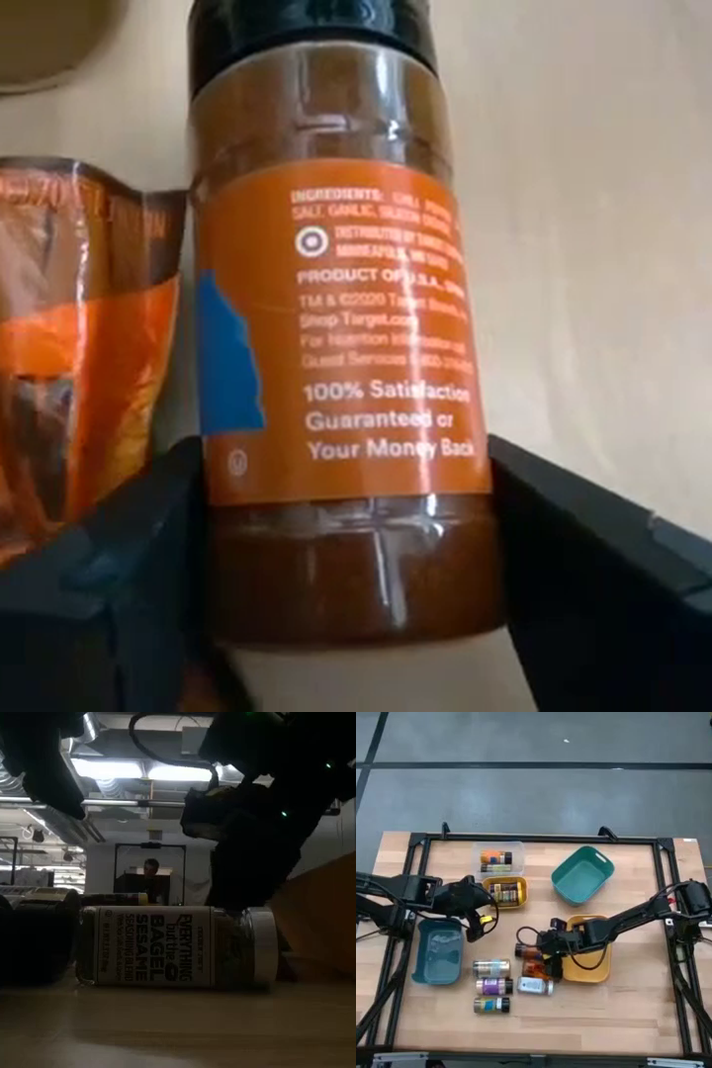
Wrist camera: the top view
Query: Which is farther from the spot the photo was taken from, the spot at x=497, y=173 or the orange-brown packet at x=22, y=376? Answer in JSON.
Result: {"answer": "spot at x=497, y=173"}
Query: Which is farther from the spot the photo was taken from, the spot at x=586, y=279 or the spot at x=131, y=481? Answer in JSON.
Result: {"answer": "spot at x=586, y=279"}
Query: Which is farther from the spot the photo was taken from, the spot at x=418, y=659 or the spot at x=2, y=517? Answer in JSON.
Result: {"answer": "spot at x=418, y=659"}
Query: distance the orange-brown packet at x=22, y=376 and the orange-label jar at x=337, y=315
Use mm. Answer in JSON.
Result: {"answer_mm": 50}
